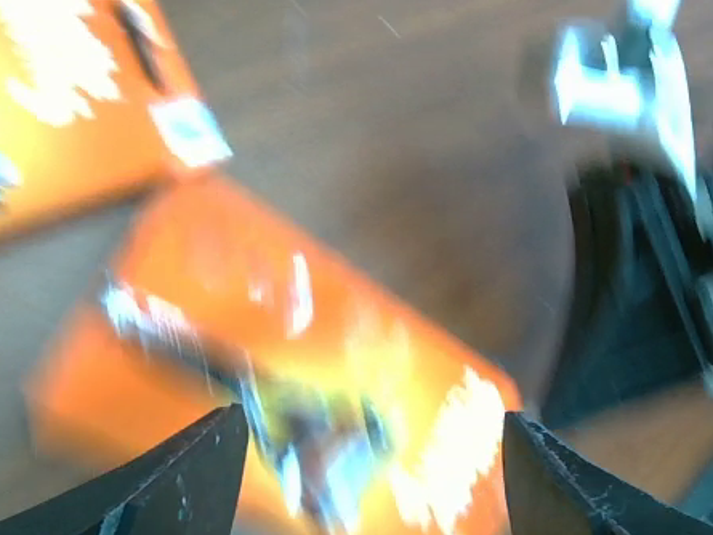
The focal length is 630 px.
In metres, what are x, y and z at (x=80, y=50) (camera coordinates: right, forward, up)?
(-0.095, 0.230, 0.075)

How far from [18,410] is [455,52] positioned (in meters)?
0.277

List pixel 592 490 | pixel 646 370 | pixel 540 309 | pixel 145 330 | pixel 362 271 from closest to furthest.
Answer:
1. pixel 592 490
2. pixel 145 330
3. pixel 646 370
4. pixel 362 271
5. pixel 540 309

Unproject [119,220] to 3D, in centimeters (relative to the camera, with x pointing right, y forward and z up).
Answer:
(-9.0, 24.8, 1.8)

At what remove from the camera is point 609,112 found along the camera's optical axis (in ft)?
0.743

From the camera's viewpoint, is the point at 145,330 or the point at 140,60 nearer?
the point at 145,330

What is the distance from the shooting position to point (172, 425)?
0.217 m

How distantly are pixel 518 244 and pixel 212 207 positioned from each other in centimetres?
18.9

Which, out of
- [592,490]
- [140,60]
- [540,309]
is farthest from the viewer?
[540,309]

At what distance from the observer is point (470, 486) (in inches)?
10.79

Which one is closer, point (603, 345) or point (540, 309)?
point (603, 345)

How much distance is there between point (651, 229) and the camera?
235 mm

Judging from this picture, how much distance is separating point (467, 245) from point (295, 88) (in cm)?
11.8

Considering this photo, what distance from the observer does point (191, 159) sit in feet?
0.813

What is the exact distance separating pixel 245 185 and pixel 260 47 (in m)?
0.065

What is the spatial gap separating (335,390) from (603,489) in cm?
16.4

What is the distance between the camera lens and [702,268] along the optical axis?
0.239 metres

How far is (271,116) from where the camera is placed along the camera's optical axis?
0.289 meters

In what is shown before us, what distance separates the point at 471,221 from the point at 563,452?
0.239 m

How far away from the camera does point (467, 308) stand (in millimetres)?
328

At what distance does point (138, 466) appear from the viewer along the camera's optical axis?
0.103 meters

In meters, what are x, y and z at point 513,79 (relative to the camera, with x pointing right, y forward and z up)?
(0.094, 0.376, 0.112)

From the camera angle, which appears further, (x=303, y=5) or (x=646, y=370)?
(x=303, y=5)
